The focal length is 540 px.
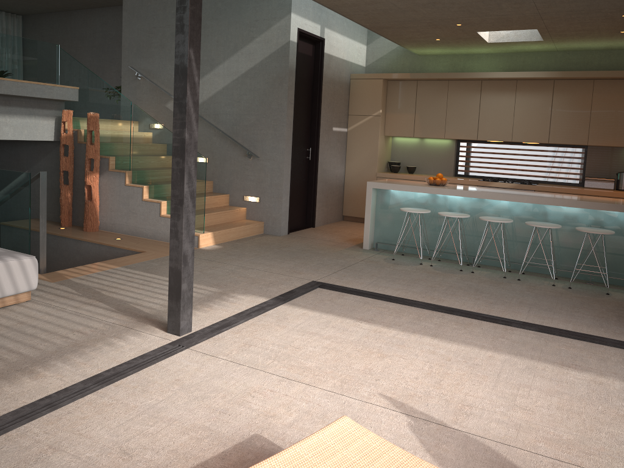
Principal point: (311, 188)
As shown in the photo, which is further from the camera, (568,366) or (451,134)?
(451,134)

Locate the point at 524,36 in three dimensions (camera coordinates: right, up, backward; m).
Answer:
(3.01, 2.16, -7.64)

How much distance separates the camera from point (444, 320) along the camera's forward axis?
447 centimetres

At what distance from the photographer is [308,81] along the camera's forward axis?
8336mm

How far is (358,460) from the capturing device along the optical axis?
6.53ft

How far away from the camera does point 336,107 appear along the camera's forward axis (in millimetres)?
8959

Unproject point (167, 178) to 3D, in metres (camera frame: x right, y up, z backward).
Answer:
(-1.87, 0.14, -6.97)

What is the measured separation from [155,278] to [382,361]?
2.60 metres

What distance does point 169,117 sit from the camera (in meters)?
8.65

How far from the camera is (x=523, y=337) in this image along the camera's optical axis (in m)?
4.17

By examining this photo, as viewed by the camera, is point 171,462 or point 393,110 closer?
point 171,462

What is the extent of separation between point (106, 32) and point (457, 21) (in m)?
9.44

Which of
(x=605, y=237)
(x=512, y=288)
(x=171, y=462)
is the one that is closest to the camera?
(x=171, y=462)

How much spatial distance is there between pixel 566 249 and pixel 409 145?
153 inches

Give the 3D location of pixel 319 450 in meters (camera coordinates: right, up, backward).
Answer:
(0.03, -0.99, -2.03)

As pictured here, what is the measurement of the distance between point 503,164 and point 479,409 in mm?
6543

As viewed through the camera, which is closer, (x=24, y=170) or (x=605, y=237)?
(x=605, y=237)

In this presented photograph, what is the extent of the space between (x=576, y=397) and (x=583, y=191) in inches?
203

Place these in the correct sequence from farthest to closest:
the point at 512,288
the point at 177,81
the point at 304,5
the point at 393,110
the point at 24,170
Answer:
the point at 393,110 → the point at 24,170 → the point at 304,5 → the point at 512,288 → the point at 177,81

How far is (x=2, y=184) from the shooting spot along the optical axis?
16.9 ft

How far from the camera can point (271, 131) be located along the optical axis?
774cm

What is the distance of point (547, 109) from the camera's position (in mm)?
8052

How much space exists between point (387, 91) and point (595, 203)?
14.0 feet
